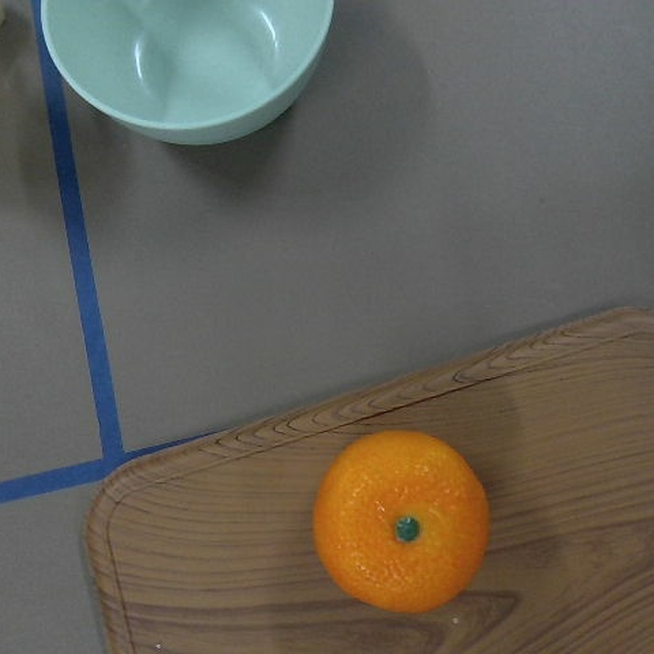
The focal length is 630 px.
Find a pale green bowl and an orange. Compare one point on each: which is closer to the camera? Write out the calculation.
Pale green bowl: at (187, 71), depth ≈ 33.6 cm
Orange: at (402, 504), depth ≈ 24.0 cm
Depths: 24.0 < 33.6
Answer: orange
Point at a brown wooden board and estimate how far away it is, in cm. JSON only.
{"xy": [632, 544], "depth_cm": 28.5}
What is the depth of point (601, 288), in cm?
31.5
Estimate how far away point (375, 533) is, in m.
0.240
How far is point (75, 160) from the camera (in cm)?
33.9
